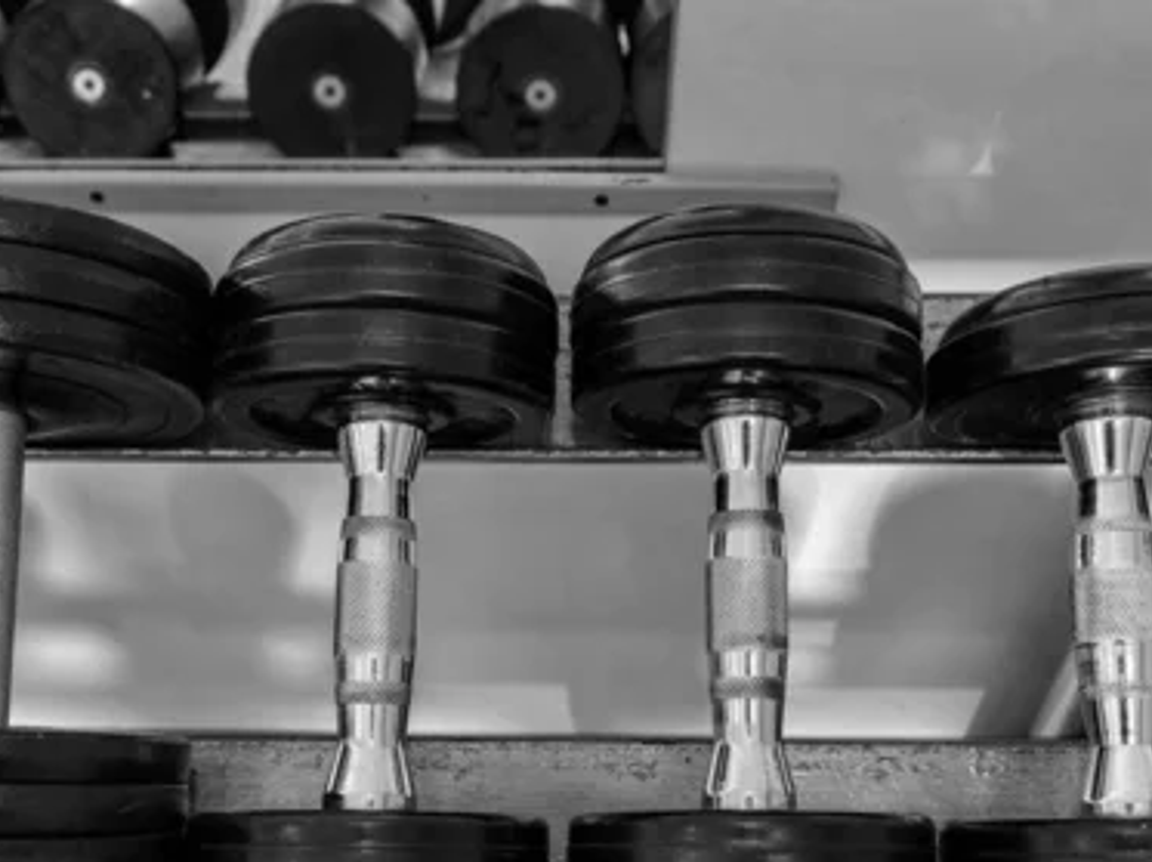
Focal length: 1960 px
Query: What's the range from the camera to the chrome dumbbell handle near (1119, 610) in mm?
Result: 701 mm or so.
